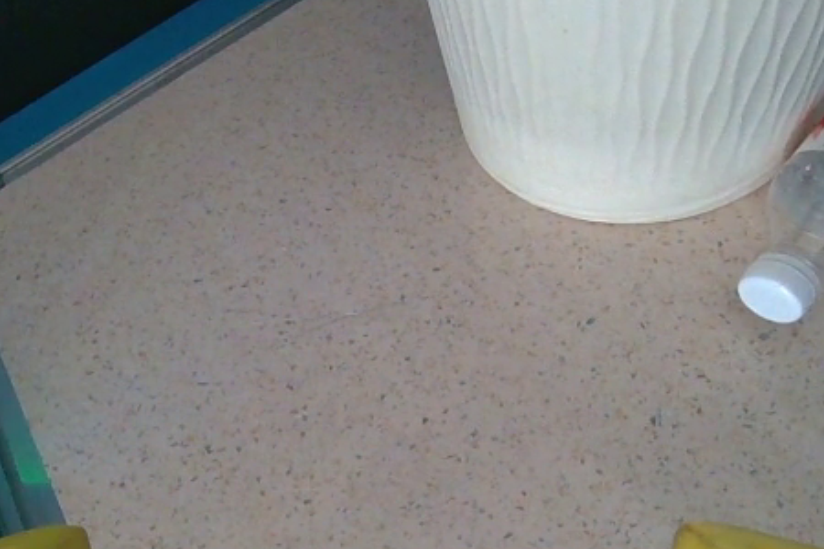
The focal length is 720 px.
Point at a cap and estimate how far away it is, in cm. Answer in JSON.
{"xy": [779, 288], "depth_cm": 33.1}
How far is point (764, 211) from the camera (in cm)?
40.3
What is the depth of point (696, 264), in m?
0.394
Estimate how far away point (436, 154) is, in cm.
48.1
